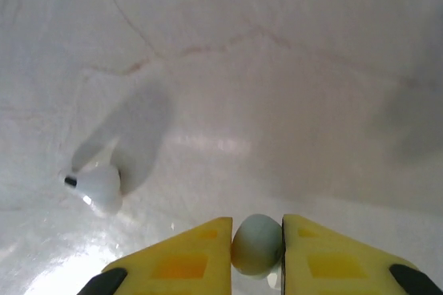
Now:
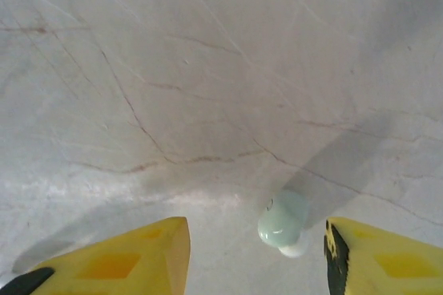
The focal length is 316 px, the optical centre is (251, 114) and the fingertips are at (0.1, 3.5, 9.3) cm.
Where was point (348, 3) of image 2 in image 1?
out of view
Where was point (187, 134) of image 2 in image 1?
[170, 21]
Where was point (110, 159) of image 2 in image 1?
[111, 60]
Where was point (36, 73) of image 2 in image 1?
out of view
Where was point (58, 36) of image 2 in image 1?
out of view
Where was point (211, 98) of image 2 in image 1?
out of view
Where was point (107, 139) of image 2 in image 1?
[103, 38]
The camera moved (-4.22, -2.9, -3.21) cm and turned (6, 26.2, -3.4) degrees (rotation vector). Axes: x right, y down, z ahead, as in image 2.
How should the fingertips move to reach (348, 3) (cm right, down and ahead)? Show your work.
Match in image 1: out of view, so can't triangulate
Estimated depth ≈ 10.7 cm
Right of the camera = (x - centre x) * depth / focal length = (348 - 251) * 10.7 / 316 = 3.3 cm
Down from the camera = (y - centre y) * depth / focal length = (3 - 114) * 10.7 / 316 = -3.8 cm
Offset = (right, down, depth) - fingertips = (3.3, -3.8, 10.7) - (0.1, 3.5, 9.3) = (3.2, -7.3, 1.4) cm
Between the fingers? no
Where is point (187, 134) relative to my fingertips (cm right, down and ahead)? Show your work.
Match in image 1: (170, 21)
Lens distortion: small
With the camera's turn undone = (170, 21) rotated by (-6, -26.2, 3.4) degrees = (-7, 26)
Parallax in x = -7 - 187 = -194 px
Pixels from centre = -7 - 251 = -258 px
Depth = (focal length * move right - pixels from centre * move ahead) / parallax = (316 * (-4.22) - (-258) * (-3.21)) / (-194) = (-1333.52 - 828.18) / (-194) = -2161.7 / (-194) = 11.1 cm
Right of the camera = (x - centre x) * depth / focal length = (187 - 251) * 11.1 / 316 = -2.2 cm
Down from the camera = (y - centre y) * depth / focal length = (134 - 114) * 11.1 / 316 = 0.7 cm
Offset = (right, down, depth) - fingertips = (-2.2, 0.7, 11.1) - (0.1, 3.5, 9.3) = (-2.3, -2.8, 1.8) cm
Between the fingers? no
